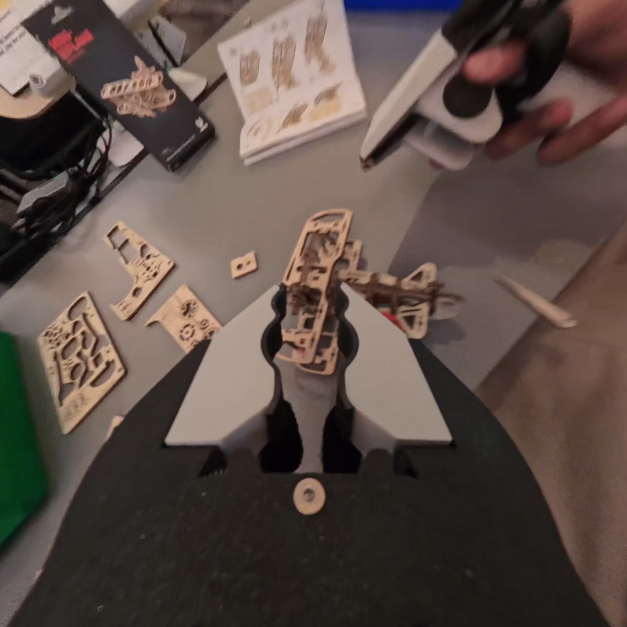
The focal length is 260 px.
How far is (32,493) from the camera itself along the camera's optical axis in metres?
0.252

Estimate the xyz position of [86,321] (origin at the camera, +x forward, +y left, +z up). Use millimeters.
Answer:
(338, 292, -11)

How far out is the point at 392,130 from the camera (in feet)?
0.515

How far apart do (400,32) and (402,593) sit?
1.751ft

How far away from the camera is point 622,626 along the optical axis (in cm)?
12.9

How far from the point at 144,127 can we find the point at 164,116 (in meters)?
0.031

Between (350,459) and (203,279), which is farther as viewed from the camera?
(203,279)

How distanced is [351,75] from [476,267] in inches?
12.38

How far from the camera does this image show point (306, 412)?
8.33 inches

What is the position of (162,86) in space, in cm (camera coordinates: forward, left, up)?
(35.9, 20.7, 31.0)

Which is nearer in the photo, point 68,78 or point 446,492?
point 446,492

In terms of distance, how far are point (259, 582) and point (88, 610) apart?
0.024m

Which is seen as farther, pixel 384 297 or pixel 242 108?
pixel 242 108

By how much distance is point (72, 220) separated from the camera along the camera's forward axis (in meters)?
0.444

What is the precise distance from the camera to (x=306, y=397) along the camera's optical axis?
21.6 cm

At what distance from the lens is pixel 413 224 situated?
0.795 ft

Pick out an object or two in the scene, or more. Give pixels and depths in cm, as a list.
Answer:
- booklet [298,85]: 35.7 cm
- wooden stick [536,302]: 18.4 cm
- grey table [237,203]: 33.2 cm
- wooden model [319,258]: 20.4 cm
- dark box [136,85]: 34.9 cm

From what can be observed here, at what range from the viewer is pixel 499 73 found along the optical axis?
0.138 metres
